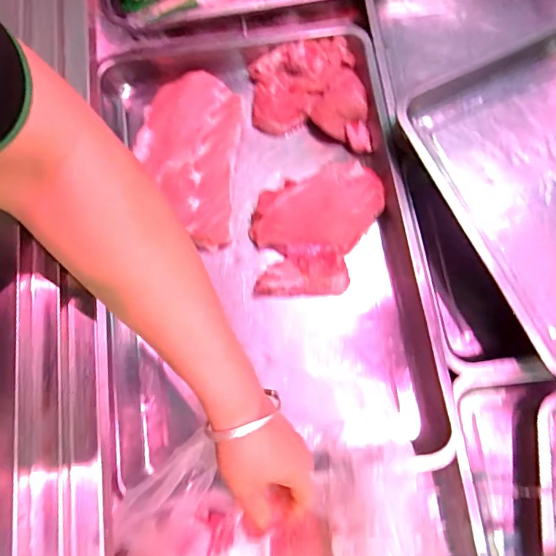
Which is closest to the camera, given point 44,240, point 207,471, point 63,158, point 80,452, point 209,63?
point 63,158

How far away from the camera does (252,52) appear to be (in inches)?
25.25

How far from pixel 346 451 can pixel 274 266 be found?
242mm

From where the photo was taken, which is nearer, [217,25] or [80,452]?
[80,452]

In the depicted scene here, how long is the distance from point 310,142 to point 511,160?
0.869 feet

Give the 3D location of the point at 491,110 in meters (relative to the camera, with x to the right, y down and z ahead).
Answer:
(0.278, -0.219, 0.576)

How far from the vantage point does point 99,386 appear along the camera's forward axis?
1.096 feet

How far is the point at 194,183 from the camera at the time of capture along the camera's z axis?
571 mm

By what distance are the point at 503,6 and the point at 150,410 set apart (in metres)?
0.776

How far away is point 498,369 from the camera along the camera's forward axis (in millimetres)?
506

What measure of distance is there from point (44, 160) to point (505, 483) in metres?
0.591

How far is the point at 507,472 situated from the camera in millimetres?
540

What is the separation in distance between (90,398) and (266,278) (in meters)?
0.281

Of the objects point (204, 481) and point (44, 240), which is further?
point (204, 481)

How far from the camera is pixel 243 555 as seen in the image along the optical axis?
48.7cm

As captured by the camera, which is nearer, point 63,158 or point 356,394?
point 63,158

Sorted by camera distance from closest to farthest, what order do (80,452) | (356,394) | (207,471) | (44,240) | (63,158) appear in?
(63,158) < (44,240) < (80,452) < (207,471) < (356,394)

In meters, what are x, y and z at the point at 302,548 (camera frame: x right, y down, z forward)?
(0.027, 0.301, 0.491)

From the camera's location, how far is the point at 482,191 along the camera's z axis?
1.867 feet

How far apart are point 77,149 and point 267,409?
0.227 meters

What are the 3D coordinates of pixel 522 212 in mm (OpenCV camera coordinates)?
(320, -85, 578)

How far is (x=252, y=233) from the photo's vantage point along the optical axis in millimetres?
591

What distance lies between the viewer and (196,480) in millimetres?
463
